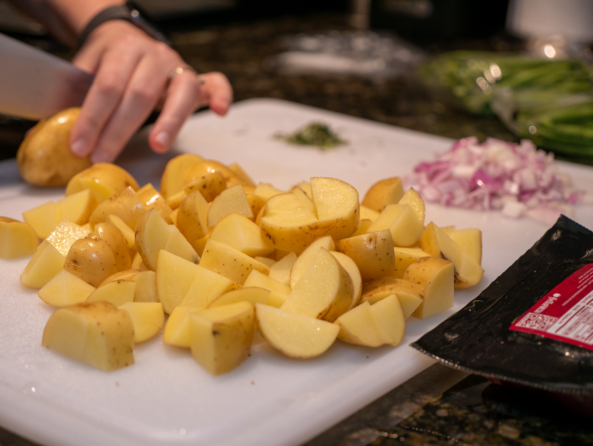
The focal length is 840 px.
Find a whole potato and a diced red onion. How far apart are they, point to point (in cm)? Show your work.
Whole potato: pixel (50, 152), depth ≈ 57.0 cm
Diced red onion: pixel (497, 179), depth ≈ 57.6 cm
Offset in the image plane ≈ 30.6 cm
Depth offset = 57.6 - 57.0 = 0.6 cm
Straight-line distance = √(offset in the image plane² + depth offset²) = √(30.6² + 0.6²) = 30.6 cm
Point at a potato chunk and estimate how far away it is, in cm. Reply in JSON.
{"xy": [91, 335], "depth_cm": 39.6}
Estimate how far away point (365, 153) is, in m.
0.663
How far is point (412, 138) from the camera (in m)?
0.687
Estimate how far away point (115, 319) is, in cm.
39.8
